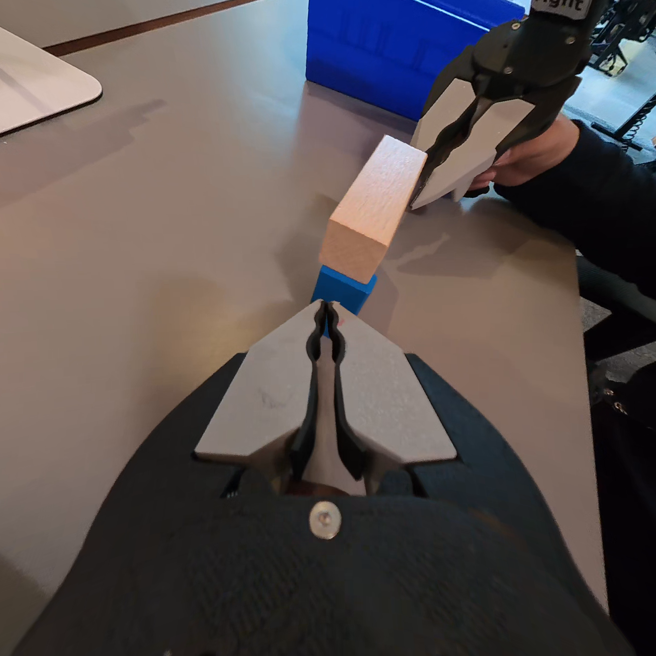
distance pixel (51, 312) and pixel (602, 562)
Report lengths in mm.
Roughly 361 millimeters

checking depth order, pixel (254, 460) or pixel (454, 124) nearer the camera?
Pixel (254, 460)

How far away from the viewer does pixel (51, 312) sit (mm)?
Roughly 164 millimeters

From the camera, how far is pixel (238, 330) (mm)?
Roughly 184 millimeters

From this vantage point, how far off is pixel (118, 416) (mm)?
Roughly 147 millimeters

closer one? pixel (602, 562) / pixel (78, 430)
Pixel (78, 430)

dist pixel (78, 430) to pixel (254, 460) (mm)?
Roughly 135 millimeters

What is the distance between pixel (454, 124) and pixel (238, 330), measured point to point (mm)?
Roughly 219 millimeters

